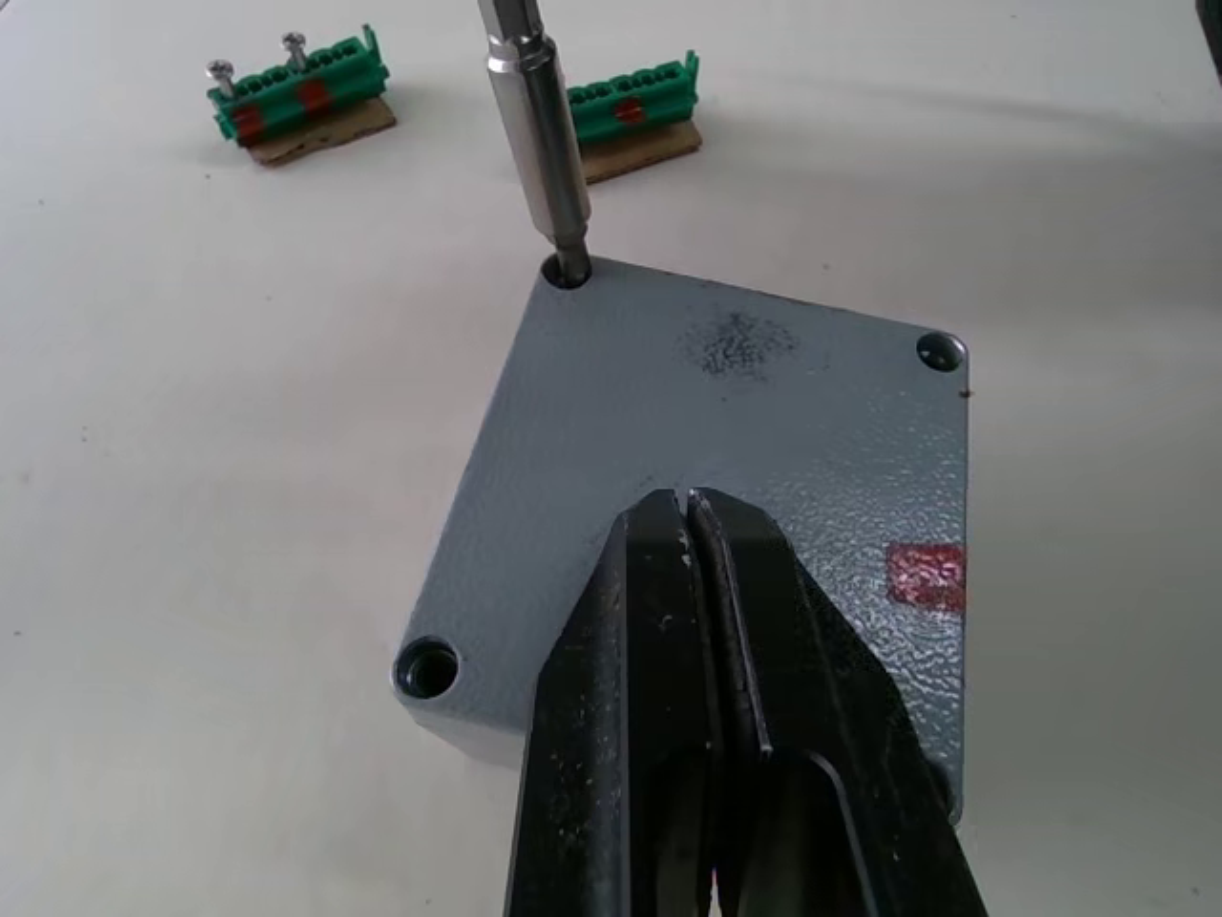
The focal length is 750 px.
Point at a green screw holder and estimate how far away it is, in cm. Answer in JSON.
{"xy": [655, 96], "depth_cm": 20.6}
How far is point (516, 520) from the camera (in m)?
0.105
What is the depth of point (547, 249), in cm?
19.8
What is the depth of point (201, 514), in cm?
16.0
